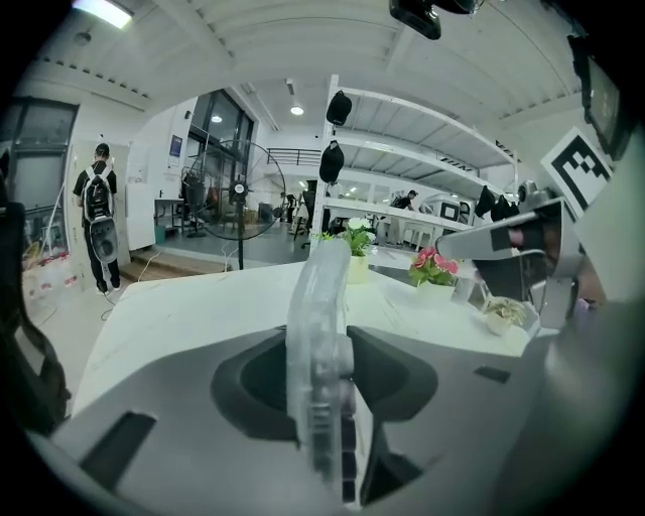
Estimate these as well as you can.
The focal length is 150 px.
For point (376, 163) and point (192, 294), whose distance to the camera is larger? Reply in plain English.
That's point (376, 163).
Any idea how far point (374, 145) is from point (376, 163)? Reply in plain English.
Estimated: 366 mm.
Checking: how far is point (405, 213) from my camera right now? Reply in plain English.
The depth is 960 mm.
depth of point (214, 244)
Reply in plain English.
I'd estimate 2252 mm.
